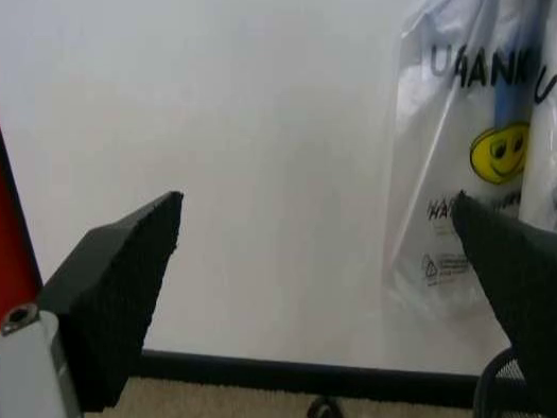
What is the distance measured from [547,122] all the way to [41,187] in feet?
2.434

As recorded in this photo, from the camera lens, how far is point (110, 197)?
58.5 centimetres

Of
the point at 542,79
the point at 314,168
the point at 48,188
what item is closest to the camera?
the point at 542,79

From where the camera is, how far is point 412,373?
60.2 centimetres

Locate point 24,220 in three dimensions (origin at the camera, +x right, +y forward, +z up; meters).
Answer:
(-0.461, 0.640, -0.015)

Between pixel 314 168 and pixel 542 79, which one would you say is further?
pixel 314 168

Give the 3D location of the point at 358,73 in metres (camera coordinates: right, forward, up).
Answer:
(0.111, 0.469, 0.140)

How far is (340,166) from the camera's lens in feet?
1.675

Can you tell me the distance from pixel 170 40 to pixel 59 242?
13.98 inches

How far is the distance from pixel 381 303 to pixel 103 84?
1.674 feet

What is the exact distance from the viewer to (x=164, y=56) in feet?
1.645

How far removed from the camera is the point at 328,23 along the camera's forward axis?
456 mm

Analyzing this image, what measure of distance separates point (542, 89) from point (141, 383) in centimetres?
73.2

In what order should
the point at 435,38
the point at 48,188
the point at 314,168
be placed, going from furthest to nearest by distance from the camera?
the point at 48,188 > the point at 314,168 > the point at 435,38

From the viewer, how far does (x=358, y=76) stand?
47.0 centimetres

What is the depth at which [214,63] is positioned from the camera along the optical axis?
493 mm

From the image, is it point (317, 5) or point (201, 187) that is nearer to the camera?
point (317, 5)

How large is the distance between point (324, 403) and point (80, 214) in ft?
1.628

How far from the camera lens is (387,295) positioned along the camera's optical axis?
0.560m

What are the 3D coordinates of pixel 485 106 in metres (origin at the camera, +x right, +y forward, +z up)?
(0.264, 0.427, 0.098)

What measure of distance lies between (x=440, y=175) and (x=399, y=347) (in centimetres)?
24.6

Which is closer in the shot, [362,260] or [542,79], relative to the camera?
[542,79]

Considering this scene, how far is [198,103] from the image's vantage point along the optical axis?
515 mm
